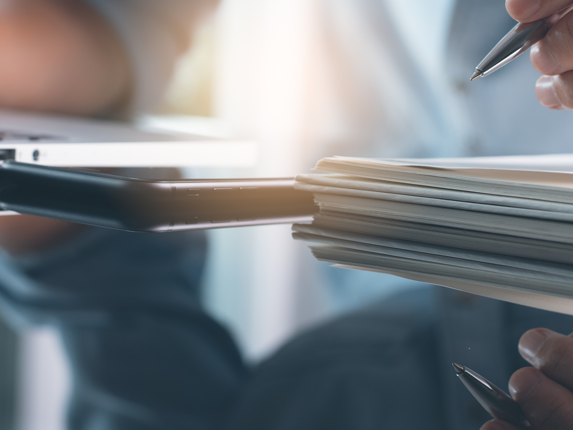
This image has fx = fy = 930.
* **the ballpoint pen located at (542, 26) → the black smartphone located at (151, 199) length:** 0.155 m
